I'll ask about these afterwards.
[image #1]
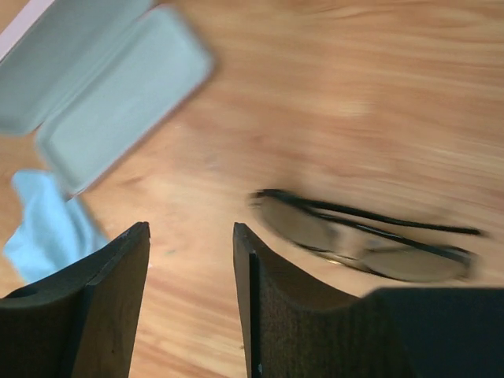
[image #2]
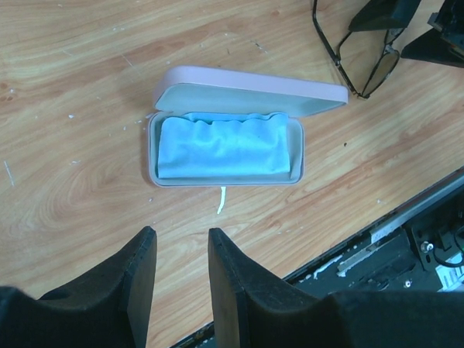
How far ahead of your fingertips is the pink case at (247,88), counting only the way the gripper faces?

0.135 m.

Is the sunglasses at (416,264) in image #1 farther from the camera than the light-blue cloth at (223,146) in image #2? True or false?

False.

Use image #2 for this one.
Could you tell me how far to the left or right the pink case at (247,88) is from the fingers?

0.046 m to the right.

